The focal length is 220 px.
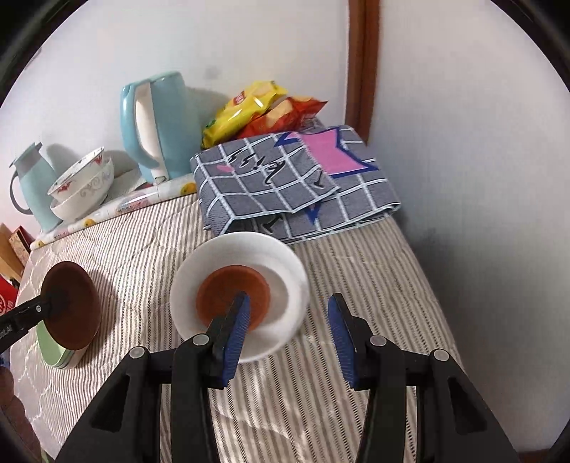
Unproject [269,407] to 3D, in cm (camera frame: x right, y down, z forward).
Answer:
(-1.8, 15.0, 15.9)

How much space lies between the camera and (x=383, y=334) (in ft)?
0.65

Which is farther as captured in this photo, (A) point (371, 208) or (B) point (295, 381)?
(A) point (371, 208)

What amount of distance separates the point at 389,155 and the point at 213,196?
0.39m

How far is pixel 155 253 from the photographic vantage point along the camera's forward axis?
269mm

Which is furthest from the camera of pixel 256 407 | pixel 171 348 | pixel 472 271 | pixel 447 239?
pixel 447 239

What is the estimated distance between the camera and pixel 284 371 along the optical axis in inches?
7.15

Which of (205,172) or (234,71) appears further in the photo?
(234,71)

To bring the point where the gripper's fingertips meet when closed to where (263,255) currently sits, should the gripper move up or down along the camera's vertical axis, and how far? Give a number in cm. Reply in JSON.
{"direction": "up", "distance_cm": 2.4}

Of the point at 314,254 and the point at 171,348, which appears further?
the point at 314,254

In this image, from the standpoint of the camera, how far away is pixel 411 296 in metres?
0.22

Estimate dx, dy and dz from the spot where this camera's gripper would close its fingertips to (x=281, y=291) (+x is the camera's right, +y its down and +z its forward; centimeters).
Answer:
(-0.8, 0.7, 6.7)

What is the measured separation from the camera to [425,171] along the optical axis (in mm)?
334

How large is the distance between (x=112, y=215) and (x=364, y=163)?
44.4 cm

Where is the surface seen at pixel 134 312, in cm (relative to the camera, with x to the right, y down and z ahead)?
(-19.3, 8.6, 21.4)

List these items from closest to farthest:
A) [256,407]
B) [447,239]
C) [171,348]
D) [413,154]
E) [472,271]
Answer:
[256,407] → [171,348] → [472,271] → [447,239] → [413,154]

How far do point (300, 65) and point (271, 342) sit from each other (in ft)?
1.69

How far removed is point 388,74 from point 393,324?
0.46 metres

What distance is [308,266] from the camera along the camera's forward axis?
25.1 centimetres

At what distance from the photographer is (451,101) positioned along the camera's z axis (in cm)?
20.9

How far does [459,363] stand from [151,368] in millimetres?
283

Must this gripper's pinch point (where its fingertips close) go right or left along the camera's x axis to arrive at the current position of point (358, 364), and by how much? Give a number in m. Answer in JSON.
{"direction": "right", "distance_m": 0.024}

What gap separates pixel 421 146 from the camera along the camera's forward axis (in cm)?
31.9

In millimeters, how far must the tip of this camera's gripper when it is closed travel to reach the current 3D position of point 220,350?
63

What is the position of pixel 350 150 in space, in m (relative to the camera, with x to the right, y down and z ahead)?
(0.091, -0.137, 0.298)

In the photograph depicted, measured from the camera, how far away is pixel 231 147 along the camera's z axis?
0.979 feet
